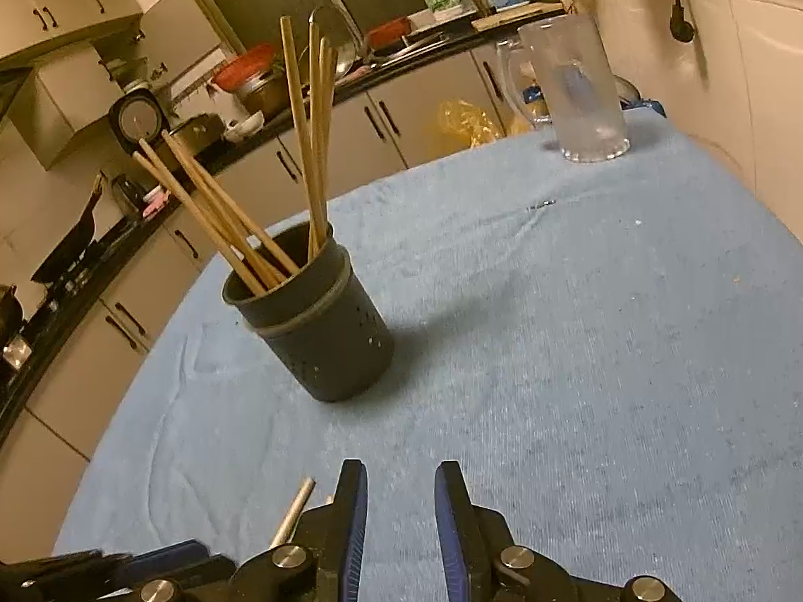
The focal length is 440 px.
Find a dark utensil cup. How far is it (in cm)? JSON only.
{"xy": [320, 321], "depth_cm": 25.0}
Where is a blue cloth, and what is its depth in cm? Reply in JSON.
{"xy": [641, 374], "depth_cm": 20.5}
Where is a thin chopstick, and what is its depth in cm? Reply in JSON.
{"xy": [159, 171], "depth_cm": 24.3}
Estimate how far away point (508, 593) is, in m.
0.071
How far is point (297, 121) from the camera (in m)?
0.207
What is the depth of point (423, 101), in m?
1.223
